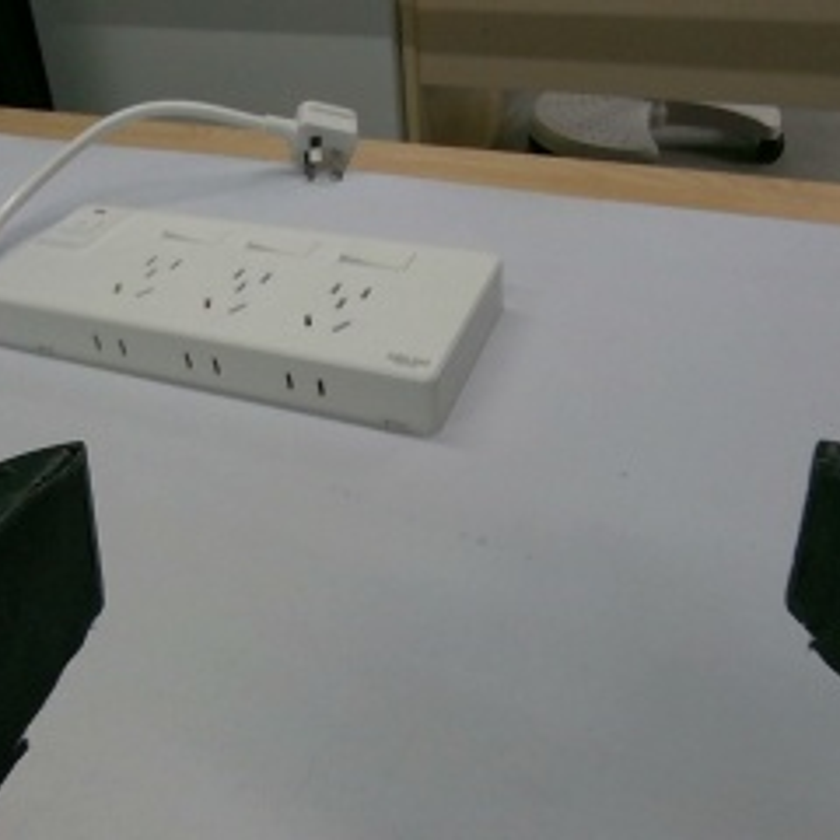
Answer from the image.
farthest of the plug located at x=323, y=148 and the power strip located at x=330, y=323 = the plug
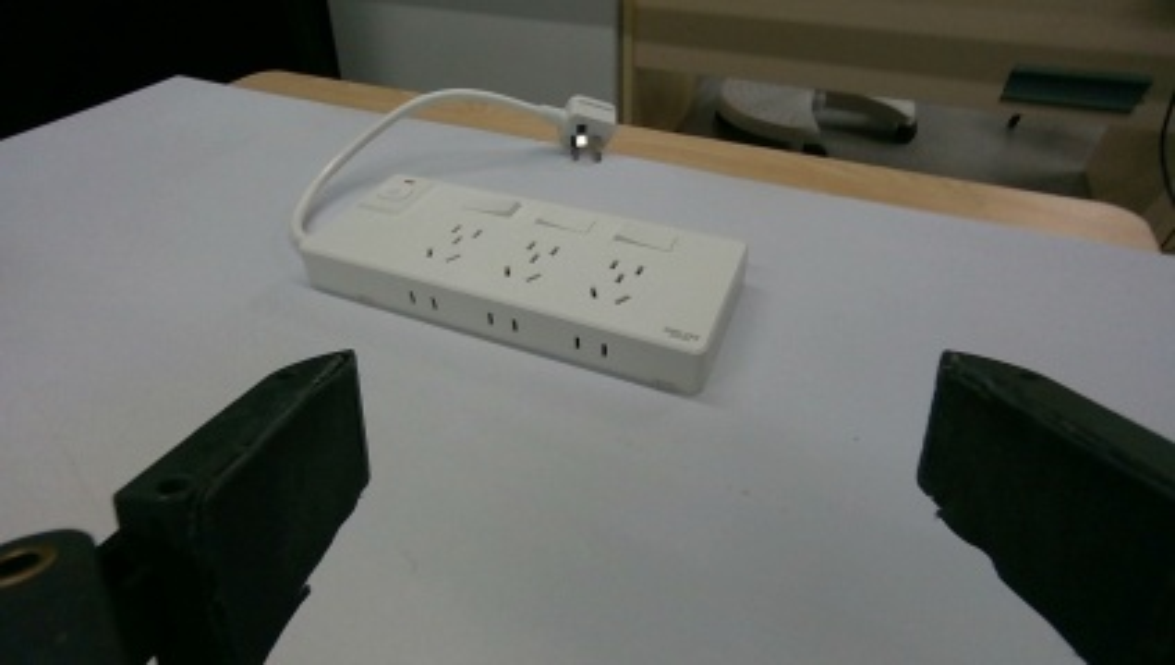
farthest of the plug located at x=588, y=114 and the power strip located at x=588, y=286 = the plug
